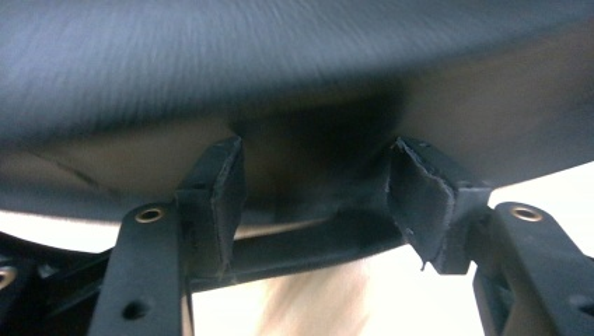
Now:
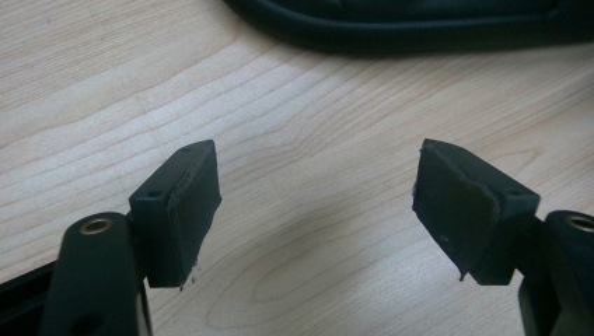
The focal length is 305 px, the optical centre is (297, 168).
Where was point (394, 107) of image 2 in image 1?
out of view
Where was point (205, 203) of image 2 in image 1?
on the gripper
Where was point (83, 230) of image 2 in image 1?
on the gripper
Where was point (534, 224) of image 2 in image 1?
on the gripper
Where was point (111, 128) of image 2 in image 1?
out of view
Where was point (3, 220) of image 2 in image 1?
out of view
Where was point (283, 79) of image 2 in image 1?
out of view
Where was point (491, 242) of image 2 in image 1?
on the gripper
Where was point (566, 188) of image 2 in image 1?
out of view
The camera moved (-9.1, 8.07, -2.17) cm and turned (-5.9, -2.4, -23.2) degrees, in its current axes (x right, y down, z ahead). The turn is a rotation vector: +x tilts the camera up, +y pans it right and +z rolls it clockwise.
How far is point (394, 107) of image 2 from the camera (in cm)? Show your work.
In image 1: out of view, so can't triangulate
Depth by eye ≈ 15.2 cm
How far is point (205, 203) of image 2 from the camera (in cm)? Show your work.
In image 1: it moves with the camera, so can't triangulate
Depth by eye ≈ 9.2 cm
